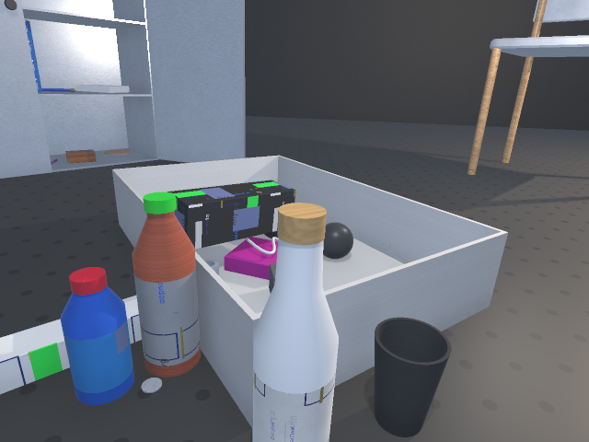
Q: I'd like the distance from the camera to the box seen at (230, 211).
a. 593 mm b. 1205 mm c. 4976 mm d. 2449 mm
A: a
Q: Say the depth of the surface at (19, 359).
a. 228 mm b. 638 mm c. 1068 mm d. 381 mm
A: d
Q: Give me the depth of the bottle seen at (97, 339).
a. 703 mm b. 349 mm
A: b
